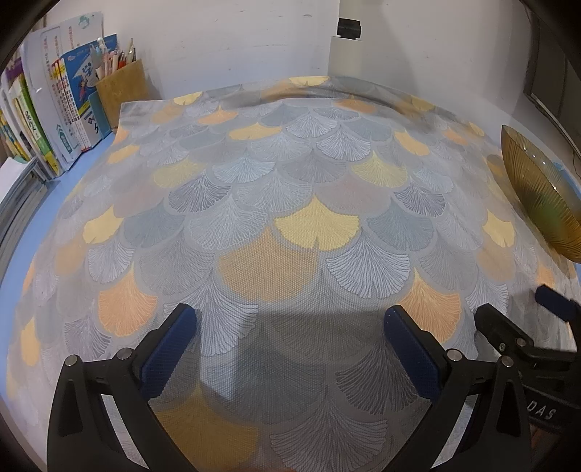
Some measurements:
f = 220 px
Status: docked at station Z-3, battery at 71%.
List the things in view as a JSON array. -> ["gripper", "patterned table covering", "bowl", "books", "pencil holder", "pencils", "wall"]
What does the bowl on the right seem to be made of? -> It seems to be made of shiny, gold-coloured metal.
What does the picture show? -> A black two-fingered gripper is held over a table covered with a grey and orange fan-patterned cloth, with books, a pencil holder and a gold-coloured bowl around the edges.
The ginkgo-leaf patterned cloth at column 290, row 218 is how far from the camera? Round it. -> About 15 centimeters from the camera.
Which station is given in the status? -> Station Z-3
